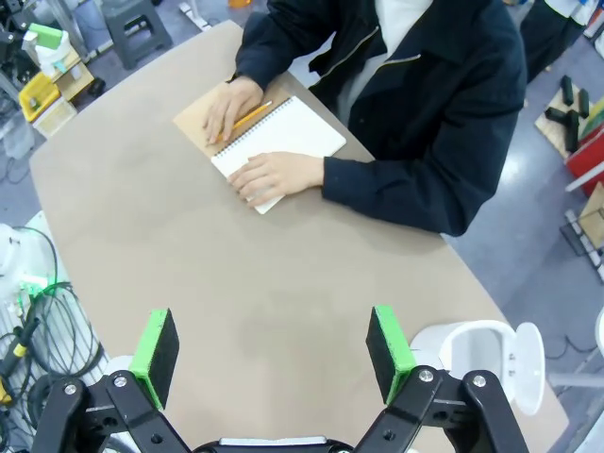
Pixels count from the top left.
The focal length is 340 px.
What depth does the camera see the point at (x=343, y=420) at, in mm? -> 487 mm
Tell me the distance from the viewpoint to the paper at (x=284, y=132). Report lengths in mm. -> 620 mm
Does the camera see the point at (x=302, y=159) from a shorter distance than the point at (x=503, y=342)? (yes/no) -> No
